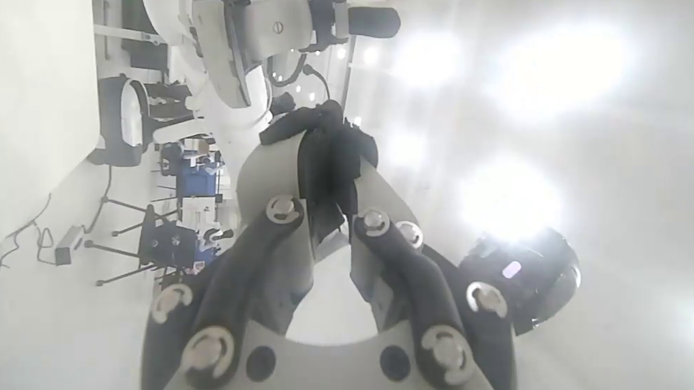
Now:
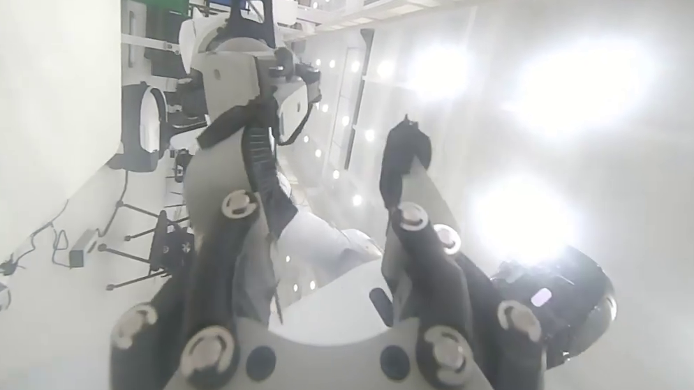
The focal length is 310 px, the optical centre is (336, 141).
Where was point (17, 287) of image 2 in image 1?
[2, 286]
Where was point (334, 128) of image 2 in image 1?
hidden
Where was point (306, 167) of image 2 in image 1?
hidden
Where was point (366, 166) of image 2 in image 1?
hidden
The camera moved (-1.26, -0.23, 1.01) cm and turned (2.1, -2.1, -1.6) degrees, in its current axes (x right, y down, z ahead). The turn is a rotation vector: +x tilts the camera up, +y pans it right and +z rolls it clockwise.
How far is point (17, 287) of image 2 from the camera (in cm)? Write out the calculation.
Same point in image 1: (2, 286)
Lens distortion: small
Without the rotation = (2, 286) rotated by (-2.1, 2.1, 1.6) degrees = (16, 285)
Shift in y = 285 − 287 = -2 px, too small to triangulate
Depth by eye ≈ 137.4 cm
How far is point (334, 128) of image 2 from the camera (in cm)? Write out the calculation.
Same point in image 1: hidden, so can't triangulate
Depth by eye ≈ 652.9 cm
